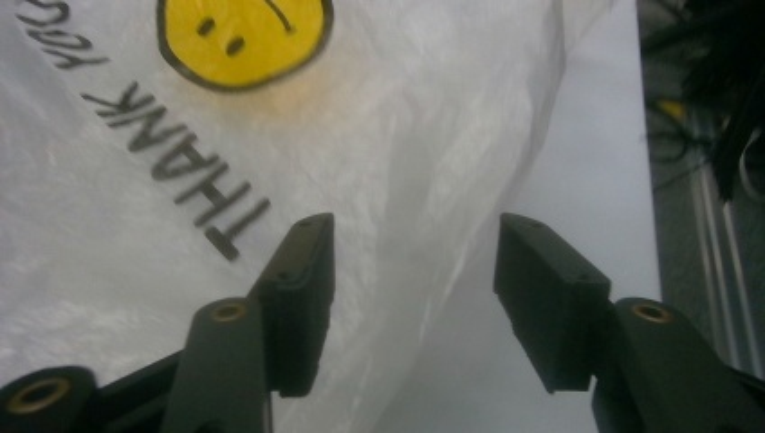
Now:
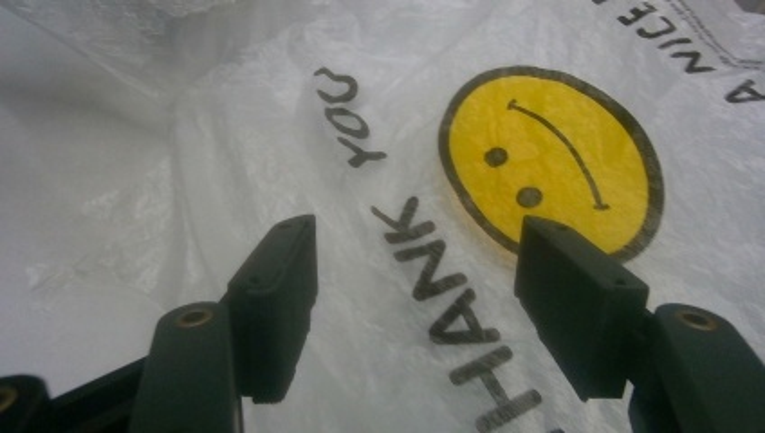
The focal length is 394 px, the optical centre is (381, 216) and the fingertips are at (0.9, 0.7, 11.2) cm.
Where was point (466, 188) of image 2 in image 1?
[181, 60]
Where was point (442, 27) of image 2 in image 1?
out of view
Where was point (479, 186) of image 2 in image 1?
[192, 55]
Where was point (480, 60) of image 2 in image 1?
out of view
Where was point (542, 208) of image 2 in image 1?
[246, 52]
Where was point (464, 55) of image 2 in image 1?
out of view
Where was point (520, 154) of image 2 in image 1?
[223, 15]
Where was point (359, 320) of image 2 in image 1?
[85, 185]
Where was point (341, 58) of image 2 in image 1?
out of view
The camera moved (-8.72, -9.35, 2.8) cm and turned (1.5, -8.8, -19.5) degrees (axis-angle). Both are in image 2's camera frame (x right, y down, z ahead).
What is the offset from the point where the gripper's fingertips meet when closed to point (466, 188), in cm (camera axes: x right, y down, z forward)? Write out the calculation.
Match in image 1: (181, 60)
Lens distortion: small
With the camera's turn undone = (181, 60) rotated by (-1.5, 8.8, 19.5) degrees = (309, 35)
Disparity in x = 309 - 466 = -157 px
Pixels from centre = 309 - 381 = -72 px
Depth = (focal length · move right - pixels from centre · move ahead) / disparity = (394 · (-8.72) - (-72) · 2.8) / (-157) = (-3435.68 - (-201.6)) / (-157) = -3234.08 / (-157) = 20.6 cm
Right of the camera = (x - centre x) · depth / focal length = (466 - 381) · 20.6 / 394 = 4.4 cm
Down from the camera = (y - centre y) · depth / focal length = (188 - 216) · 20.6 / 394 = -1.5 cm
From the fingertips = (right, down, depth) - fingertips = (4.4, -1.5, 20.6) - (0.9, 0.7, 11.2) = (3.5, -2.2, 9.4) cm
Between the fingers? no
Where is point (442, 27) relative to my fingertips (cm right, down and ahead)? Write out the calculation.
Match in image 1: out of view, so can't triangulate
Estimated depth ≈ 26.6 cm
Right of the camera = (x - centre x) · depth / focal length = (442 - 381) · 26.6 / 394 = 4.1 cm
Down from the camera = (y - centre y) · depth / focal length = (27 - 216) · 26.6 / 394 = -12.8 cm
From the fingertips = (right, down, depth) - fingertips = (4.1, -12.8, 26.6) - (0.9, 0.7, 11.2) = (3.2, -13.5, 15.4) cm
Between the fingers? no
